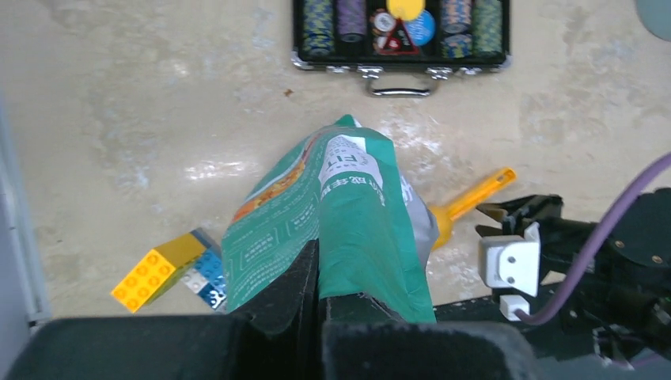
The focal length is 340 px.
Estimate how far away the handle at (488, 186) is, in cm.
50.6
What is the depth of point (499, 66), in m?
0.47
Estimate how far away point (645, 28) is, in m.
0.52
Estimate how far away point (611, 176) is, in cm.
53.1
